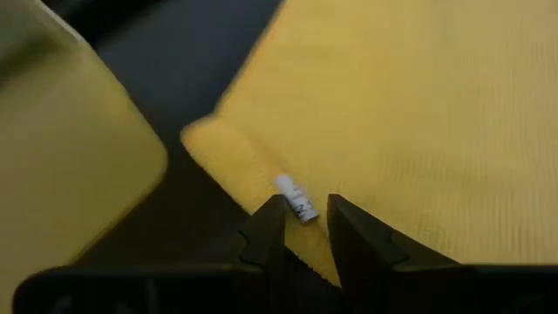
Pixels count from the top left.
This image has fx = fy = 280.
**15cm: is the white tag at (296, 199) farther than that from the camera? Answer yes or no.**
no

**Pixel (478, 97) is how far from the camera in cm?**
~12.7cm

**What depth would a depth sensor at the camera report for pixel (450, 157) in cm?**
~11.5cm

